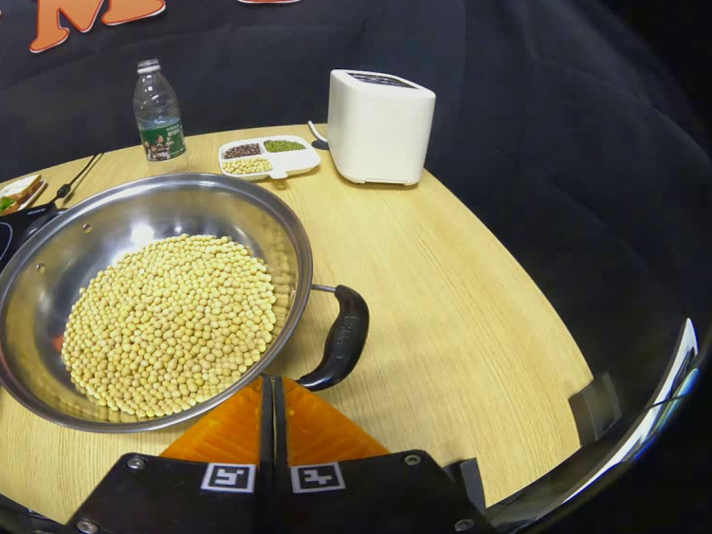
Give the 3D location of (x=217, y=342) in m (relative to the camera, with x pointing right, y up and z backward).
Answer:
(-0.096, -0.064, -0.196)

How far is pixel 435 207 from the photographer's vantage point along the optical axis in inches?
15.89

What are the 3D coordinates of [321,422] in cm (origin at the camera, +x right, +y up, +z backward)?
(-0.9, -6.7, -10.2)

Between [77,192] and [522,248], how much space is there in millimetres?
1052

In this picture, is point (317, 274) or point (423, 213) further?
point (423, 213)

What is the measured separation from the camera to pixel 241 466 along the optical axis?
0.064m

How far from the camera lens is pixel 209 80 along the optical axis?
51.3cm

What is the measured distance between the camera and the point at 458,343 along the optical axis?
9.62 inches

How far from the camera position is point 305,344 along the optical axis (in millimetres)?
224

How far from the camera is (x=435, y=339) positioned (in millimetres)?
245

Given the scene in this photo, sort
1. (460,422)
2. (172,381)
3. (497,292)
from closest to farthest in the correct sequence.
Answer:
(172,381) → (460,422) → (497,292)

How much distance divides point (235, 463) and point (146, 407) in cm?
13.0

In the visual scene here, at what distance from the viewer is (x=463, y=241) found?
35.4 cm

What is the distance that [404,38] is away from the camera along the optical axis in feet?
1.846

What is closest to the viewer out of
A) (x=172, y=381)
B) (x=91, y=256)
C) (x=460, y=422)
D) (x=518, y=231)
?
(x=172, y=381)

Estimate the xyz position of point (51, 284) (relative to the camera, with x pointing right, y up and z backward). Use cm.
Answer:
(-27.5, -2.4, -17.4)

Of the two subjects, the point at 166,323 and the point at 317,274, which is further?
the point at 317,274

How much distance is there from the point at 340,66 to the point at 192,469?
2.738 feet

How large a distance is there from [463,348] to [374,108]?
317 mm

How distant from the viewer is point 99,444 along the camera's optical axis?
0.382 feet

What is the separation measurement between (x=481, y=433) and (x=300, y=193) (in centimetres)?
37.0

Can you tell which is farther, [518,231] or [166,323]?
[518,231]

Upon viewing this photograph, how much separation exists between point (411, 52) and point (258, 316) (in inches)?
31.73
